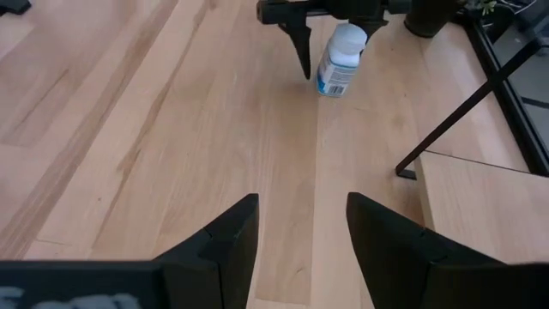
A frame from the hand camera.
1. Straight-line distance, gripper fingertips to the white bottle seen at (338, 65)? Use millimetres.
273
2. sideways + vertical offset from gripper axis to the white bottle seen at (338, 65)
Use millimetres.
right: 65 / up: 41
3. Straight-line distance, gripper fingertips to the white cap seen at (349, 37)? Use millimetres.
274
